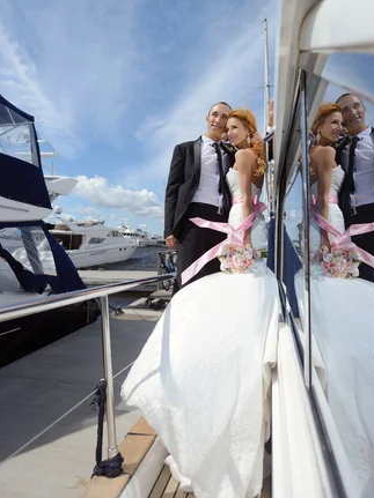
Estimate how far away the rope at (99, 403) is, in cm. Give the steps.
Opposite edges: (105, 380), (105, 476)
Real size ~ 37.5 cm
Size in the image = 476 - 380 = 96 px
Focal length ~ 350 px
Distance = focal length * real size / size in the image = 350 * 37.5 / 96 = 136.7 cm
